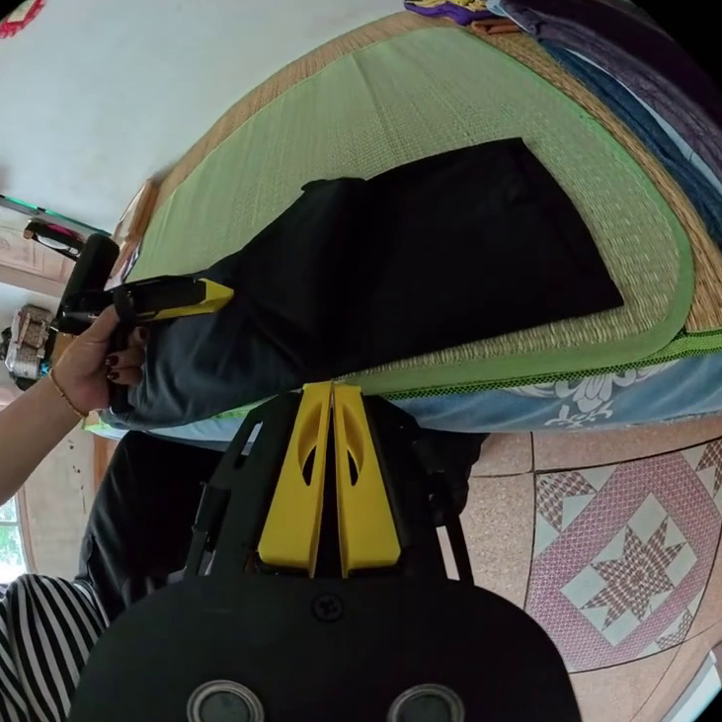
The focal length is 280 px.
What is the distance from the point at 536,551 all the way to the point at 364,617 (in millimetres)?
1030

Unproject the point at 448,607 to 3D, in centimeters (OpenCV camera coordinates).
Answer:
(2.0, 4.9, 4.1)

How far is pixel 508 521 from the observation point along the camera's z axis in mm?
752

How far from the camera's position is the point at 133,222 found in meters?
0.816

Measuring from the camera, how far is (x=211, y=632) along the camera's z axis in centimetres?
3.0

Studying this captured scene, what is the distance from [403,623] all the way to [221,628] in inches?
1.38

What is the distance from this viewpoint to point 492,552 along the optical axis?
0.744 meters

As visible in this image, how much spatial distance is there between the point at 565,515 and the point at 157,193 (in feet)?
6.460

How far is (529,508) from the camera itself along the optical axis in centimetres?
72.9

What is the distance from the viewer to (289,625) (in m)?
0.035

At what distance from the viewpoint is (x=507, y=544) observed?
728mm

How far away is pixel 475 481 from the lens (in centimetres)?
83.5

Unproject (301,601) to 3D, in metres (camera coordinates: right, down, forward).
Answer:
(-0.010, 0.046, 0.039)

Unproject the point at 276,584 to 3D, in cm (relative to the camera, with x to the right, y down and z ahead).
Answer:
(-1.6, 4.4, 4.2)

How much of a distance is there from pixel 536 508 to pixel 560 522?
0.100 meters

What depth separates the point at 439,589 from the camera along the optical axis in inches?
1.74
